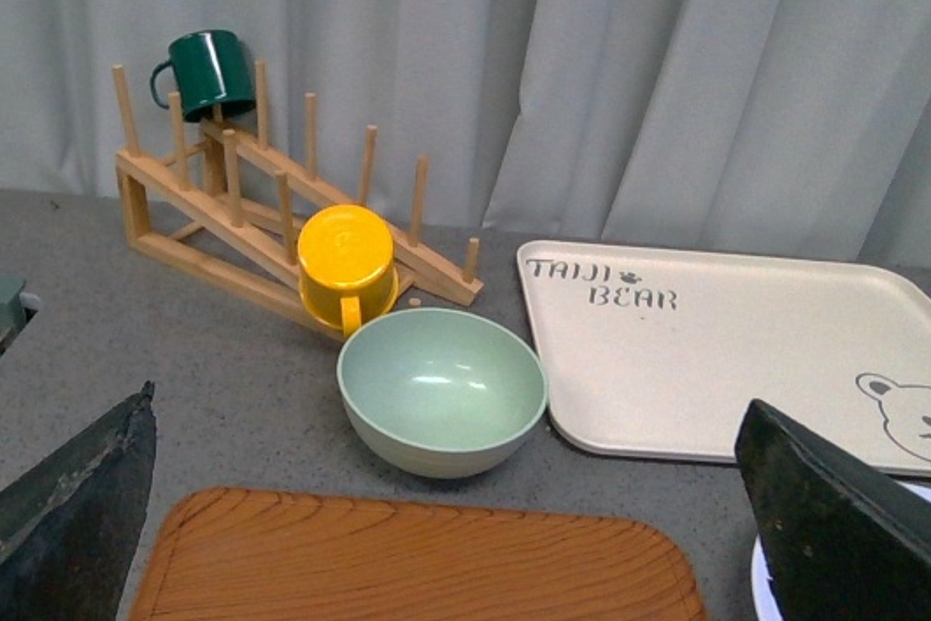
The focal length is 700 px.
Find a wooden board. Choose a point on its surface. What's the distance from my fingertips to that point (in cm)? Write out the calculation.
Where the fingertips would meet: at (446, 420), depth ≈ 10.2 cm
Wooden board: at (412, 597), depth ≈ 37.5 cm
Forward = object depth − fingertip depth = 37.5 − 10.2 = 27.3 cm
Right of the fingertips ≈ 1.0 cm
Down from the fingertips ≈ 14.5 cm
Total distance = √(forward² + right² + down²) = √(27.3² + 1.0² + 14.5²) = 30.9 cm
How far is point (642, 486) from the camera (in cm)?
46.5
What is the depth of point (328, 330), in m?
0.57
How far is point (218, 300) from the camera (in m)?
0.61
